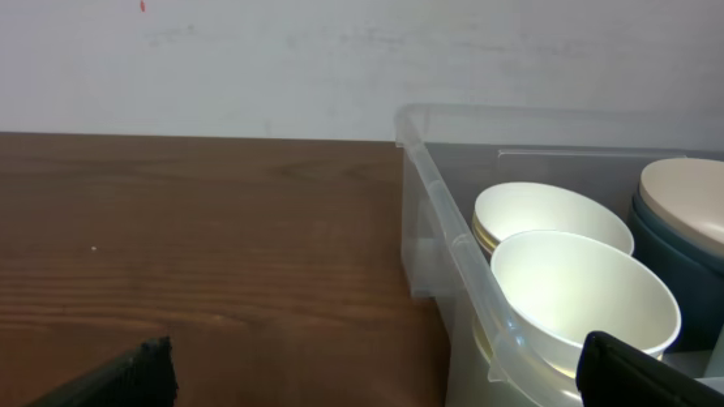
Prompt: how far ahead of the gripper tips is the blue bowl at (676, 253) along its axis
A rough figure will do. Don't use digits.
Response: eighteen centimetres

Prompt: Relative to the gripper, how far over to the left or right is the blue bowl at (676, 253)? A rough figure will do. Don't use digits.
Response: right twenty-two centimetres

